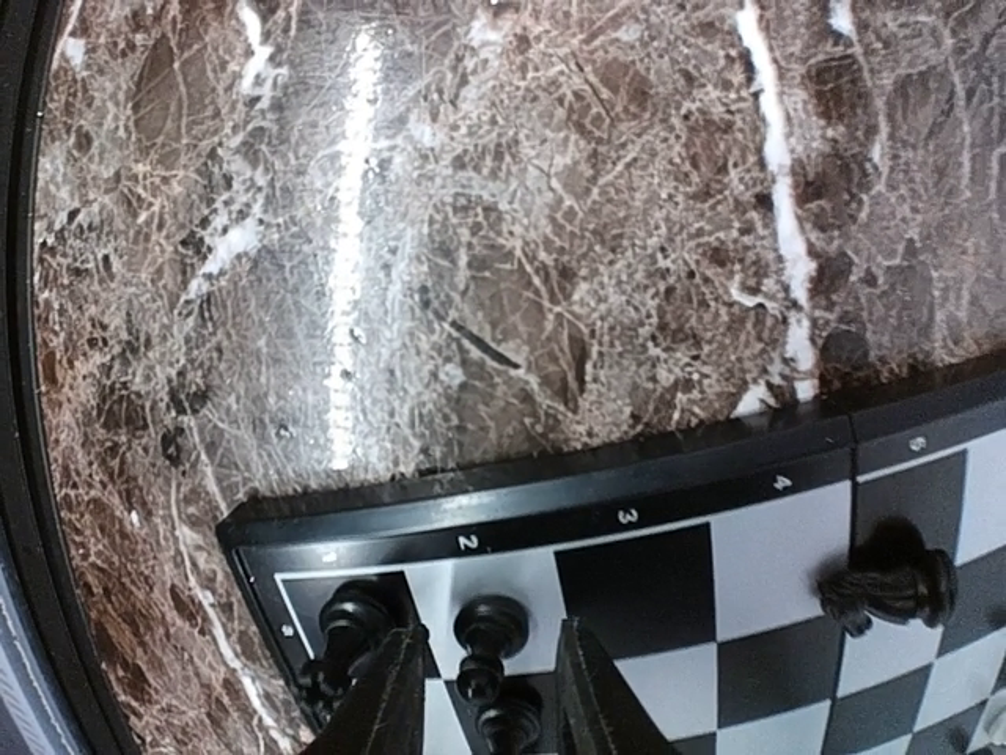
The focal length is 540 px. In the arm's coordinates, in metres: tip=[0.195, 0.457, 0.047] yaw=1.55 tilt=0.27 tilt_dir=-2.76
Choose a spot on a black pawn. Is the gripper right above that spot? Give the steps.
Black pawn: at (488, 626)
Going straight down, the gripper lands at: (495, 624)
Offset right in the picture: about -0.001 m
Offset up in the picture: about -0.001 m
Picture right, in the arm's axes = (cos(yaw), sin(yaw)) = (cos(1.55), sin(1.55)) = (0.021, 1.000)
Picture up, in the arm's axes = (-sin(yaw), cos(yaw)) = (-1.000, 0.021)
Move = offset right * picture right + offset up * picture up = -0.001 * (0.021, 1.000) + (-0.001) * (-1.000, 0.021) = (0.001, -0.001) m
New position = tip + move = (0.195, 0.457) + (0.001, -0.001) = (0.196, 0.456) m
Length of the move = sqrt(0.001^2 + (-0.001)^2) = 0.001 m
Lined up (within 0.02 m)? 0.001 < 0.02, so yes
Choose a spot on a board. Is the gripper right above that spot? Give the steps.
Board: at (629, 480)
Going straight down, the gripper lands at: (495, 624)
Offset right in the picture: about 0.025 m
Offset up in the picture: about 0.032 m
Picture right, in the arm's axes = (cos(yaw), sin(yaw)) = (cos(1.55), sin(1.55)) = (0.021, 1.000)
Picture up, in the arm's axes = (-sin(yaw), cos(yaw)) = (-1.000, 0.021)
Move = offset right * picture right + offset up * picture up = 0.025 * (0.021, 1.000) + 0.032 * (-1.000, 0.021) = (-0.031, 0.026) m
New position = tip + move = (0.195, 0.457) + (-0.031, 0.026) = (0.164, 0.483) m
Length of the move = sqrt((-0.031)^2 + 0.026^2) = 0.040 m
Lined up (within 0.02 m)? 0.040 >= 0.02, so no
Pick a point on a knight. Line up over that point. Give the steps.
Knight: at (888, 590)
Going straight down, the gripper lands at: (495, 624)
Offset right in the picture: about 0.085 m
Offset up in the picture: about 0.008 m
Picture right, in the arm's axes = (cos(yaw), sin(yaw)) = (cos(1.55), sin(1.55)) = (0.021, 1.000)
Picture up, in the arm's axes = (-sin(yaw), cos(yaw)) = (-1.000, 0.021)
Move = offset right * picture right + offset up * picture up = 0.085 * (0.021, 1.000) + 0.008 * (-1.000, 0.021) = (-0.006, 0.085) m
New position = tip + move = (0.195, 0.457) + (-0.006, 0.085) = (0.189, 0.542) m
Length of the move = sqrt((-0.006)^2 + 0.085^2) = 0.085 m
Lined up to begin with (within 0.02 m)? 0.085 >= 0.02, so no
